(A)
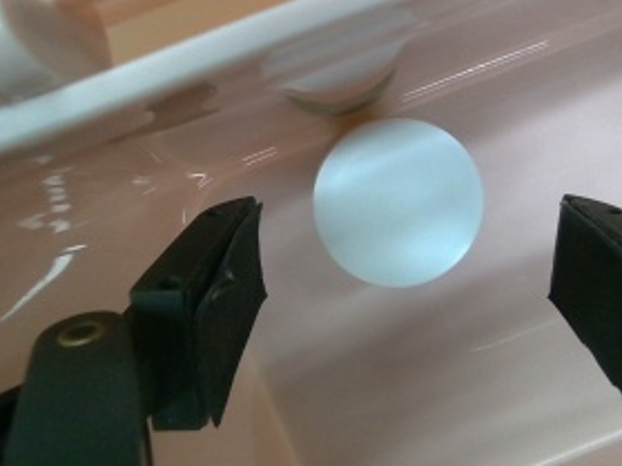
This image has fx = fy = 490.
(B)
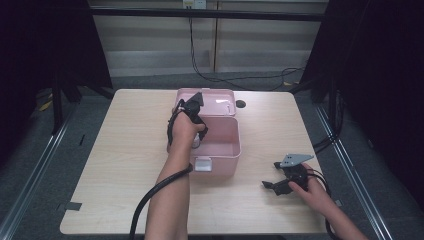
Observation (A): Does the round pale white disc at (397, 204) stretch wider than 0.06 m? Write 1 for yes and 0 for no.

0

